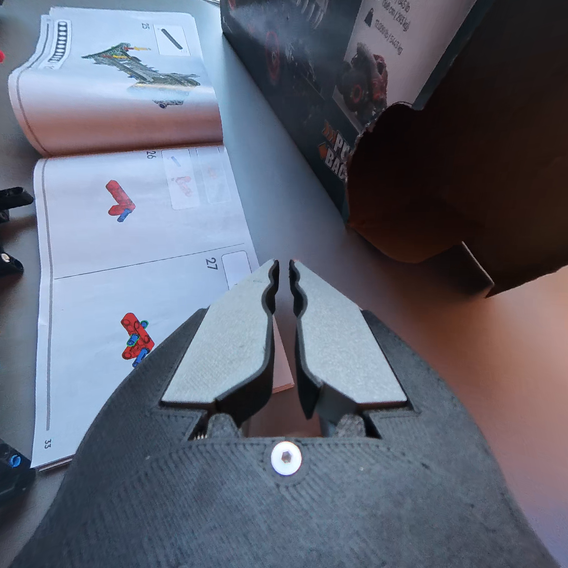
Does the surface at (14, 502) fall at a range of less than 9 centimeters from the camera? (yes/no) no
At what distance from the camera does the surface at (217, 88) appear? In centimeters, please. 23.4 centimeters
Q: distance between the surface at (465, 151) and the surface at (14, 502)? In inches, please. 12.2 inches
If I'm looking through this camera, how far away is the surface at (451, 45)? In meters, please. 0.096 meters
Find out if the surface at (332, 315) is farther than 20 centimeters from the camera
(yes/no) no
